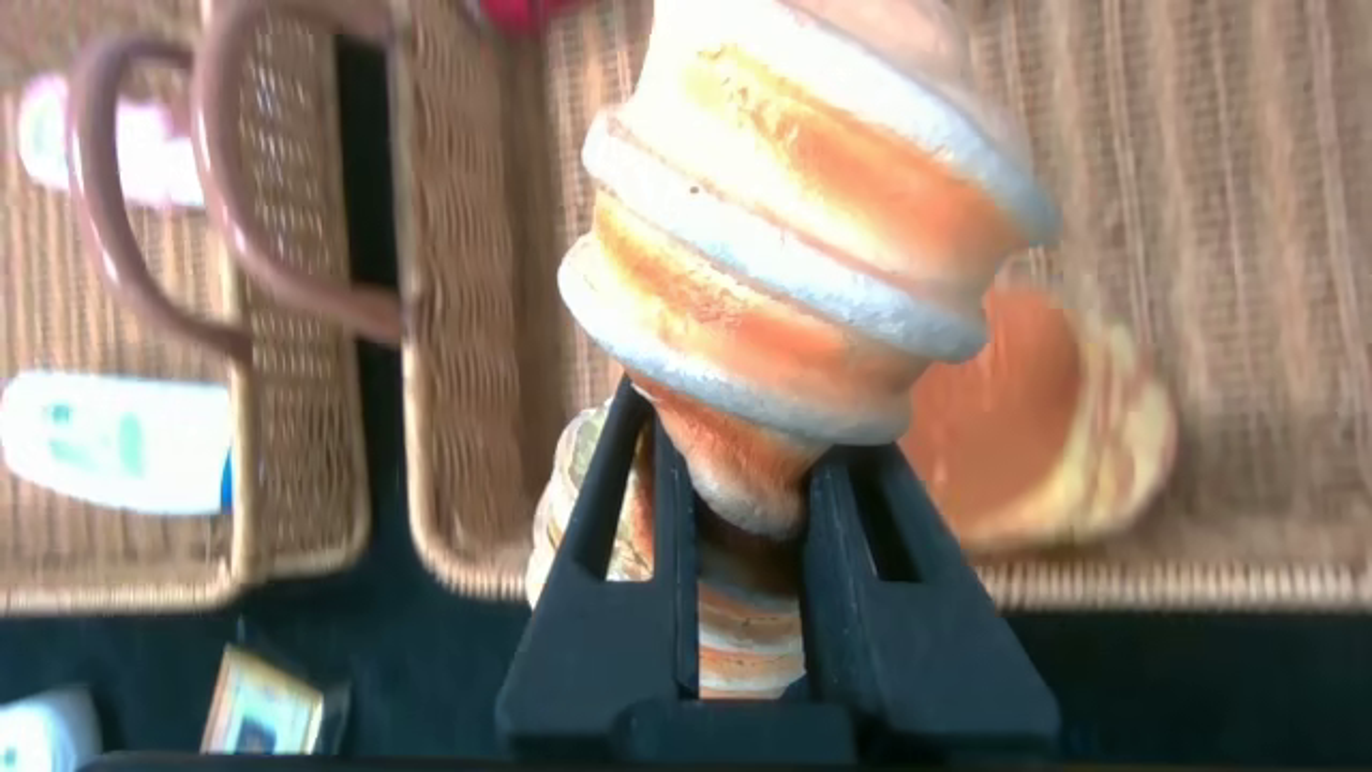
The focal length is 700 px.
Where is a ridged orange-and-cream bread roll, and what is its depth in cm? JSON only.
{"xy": [822, 200], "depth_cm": 7.9}
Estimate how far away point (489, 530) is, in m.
0.25
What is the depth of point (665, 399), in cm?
9.3
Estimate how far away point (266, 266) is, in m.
0.20
